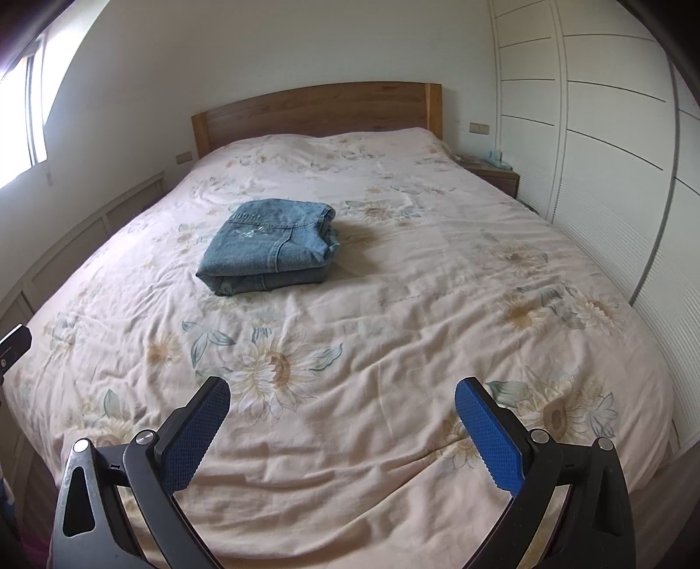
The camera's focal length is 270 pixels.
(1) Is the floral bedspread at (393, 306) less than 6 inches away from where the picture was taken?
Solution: Nope
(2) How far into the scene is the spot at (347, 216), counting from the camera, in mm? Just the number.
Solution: 656
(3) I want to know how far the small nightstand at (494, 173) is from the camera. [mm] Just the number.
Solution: 1437
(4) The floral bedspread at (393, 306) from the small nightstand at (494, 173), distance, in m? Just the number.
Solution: 1.622
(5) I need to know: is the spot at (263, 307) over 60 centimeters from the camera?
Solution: Nope
